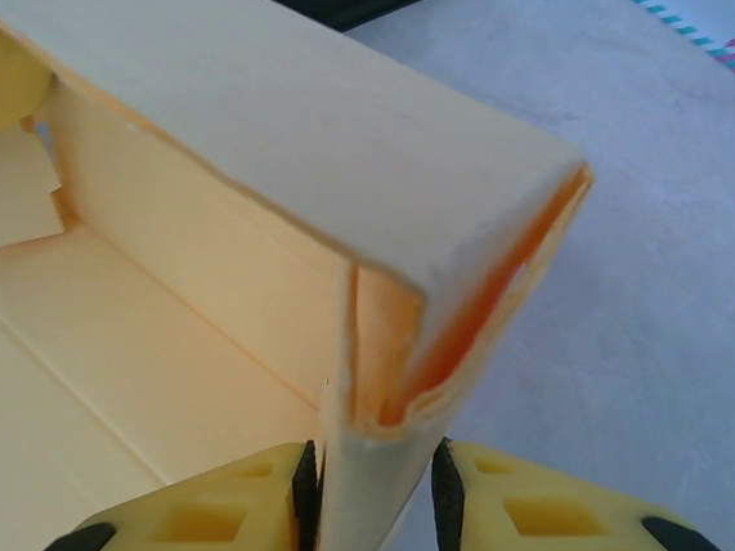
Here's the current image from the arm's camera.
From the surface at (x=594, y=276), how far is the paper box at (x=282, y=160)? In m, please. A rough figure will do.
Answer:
0.18 m.
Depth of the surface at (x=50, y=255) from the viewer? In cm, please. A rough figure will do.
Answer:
17 cm.
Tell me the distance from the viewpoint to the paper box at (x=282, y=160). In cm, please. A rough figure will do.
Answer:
7 cm.
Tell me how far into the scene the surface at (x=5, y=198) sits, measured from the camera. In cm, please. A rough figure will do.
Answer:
15 cm.
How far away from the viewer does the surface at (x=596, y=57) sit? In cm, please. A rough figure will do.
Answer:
29 cm.
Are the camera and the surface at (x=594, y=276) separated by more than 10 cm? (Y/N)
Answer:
Y.
